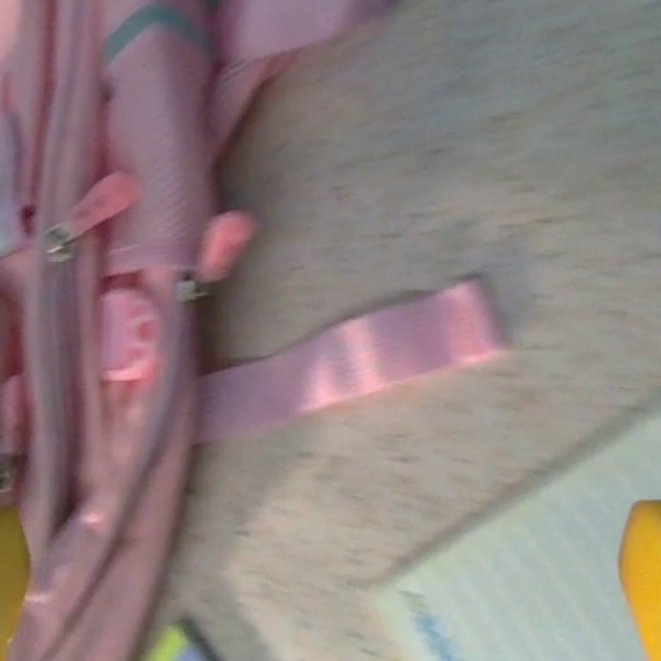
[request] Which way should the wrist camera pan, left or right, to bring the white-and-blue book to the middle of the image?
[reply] Right.
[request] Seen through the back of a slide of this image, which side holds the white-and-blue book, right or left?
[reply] Left.
